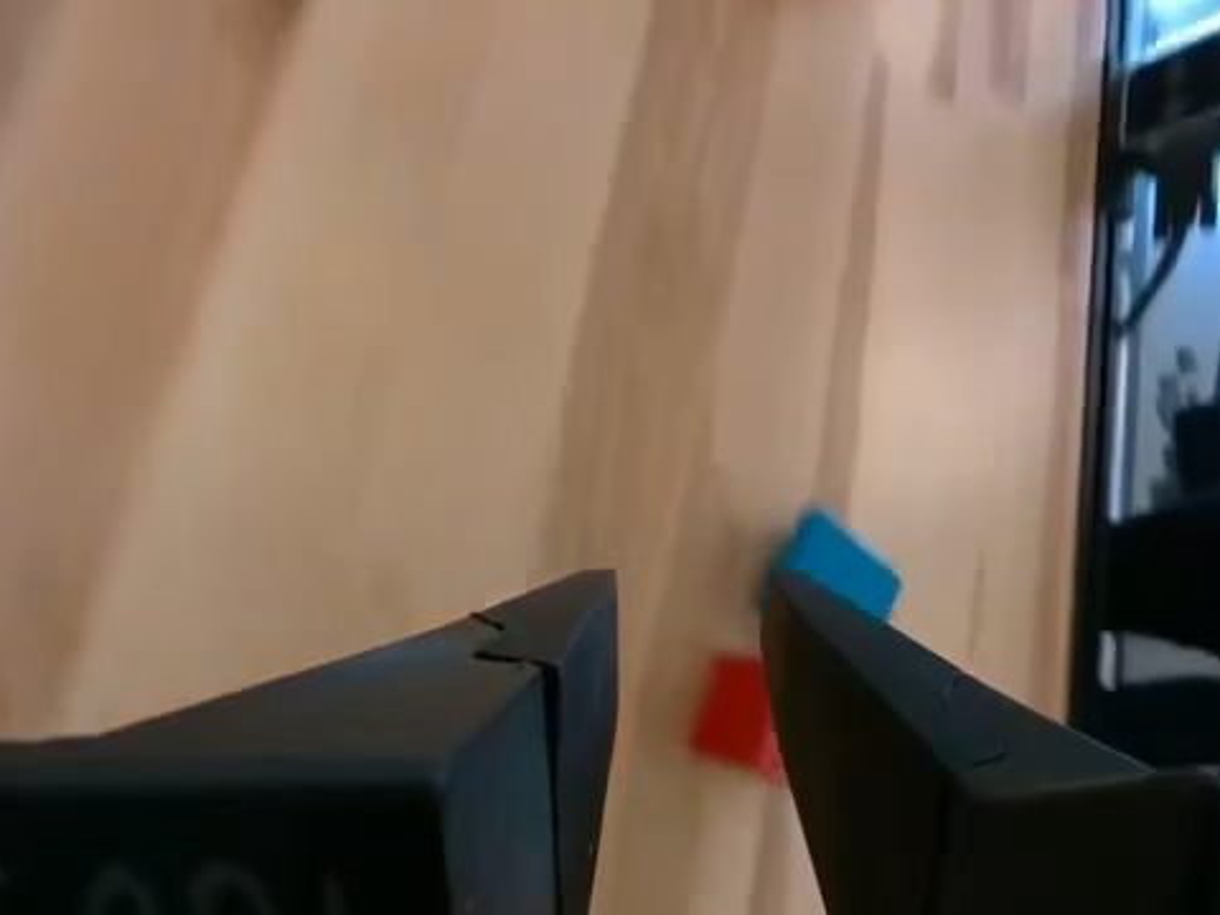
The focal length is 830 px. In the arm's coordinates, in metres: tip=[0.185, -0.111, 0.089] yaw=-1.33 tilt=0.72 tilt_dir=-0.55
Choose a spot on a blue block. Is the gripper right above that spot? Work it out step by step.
Blue block: at (824, 555)
Going straight down, the gripper lands at: (433, 598)
Offset right in the image ≈ 0.111 m
Offset up in the image ≈ 0.011 m
Image right, in the arm's axes = (cos(yaw), sin(yaw)) = (cos(-1.33), sin(-1.33)) = (0.238, -0.971)
Image up, in the arm's axes = (-sin(yaw), cos(yaw)) = (0.971, 0.238)
Move = offset right · image right + offset up · image up = 0.111 · (0.238, -0.971) + 0.011 · (0.971, 0.238) = (0.037, -0.105) m
Goal = tip + move = (0.185, -0.111) + (0.037, -0.105) = (0.222, -0.216) m
Length of the move = √(0.037² + (-0.105)²) = 0.111 m
Lined up (within 0.02 m)? 0.111 ≥ 0.02, so no
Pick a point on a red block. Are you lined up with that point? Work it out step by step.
Red block: at (735, 735)
Going straight down, the gripper lands at: (433, 598)
Offset right in the image ≈ 0.080 m
Offset up in the image ≈ -0.037 m
Image right, in the arm's axes = (cos(yaw), sin(yaw)) = (cos(-1.33), sin(-1.33)) = (0.238, -0.971)
Image up, in the arm's axes = (-sin(yaw), cos(yaw)) = (0.971, 0.238)
Move = offset right · image right + offset up · image up = 0.080 · (0.238, -0.971) + (-0.037) · (0.971, 0.238) = (-0.017, -0.086) m
Goal = tip + move = (0.185, -0.111) + (-0.017, -0.086) = (0.168, -0.197) m
Length of the move = √((-0.017)² + (-0.086)²) = 0.088 m
Lined up (within 0.02 m)? 0.088 ≥ 0.02, so no
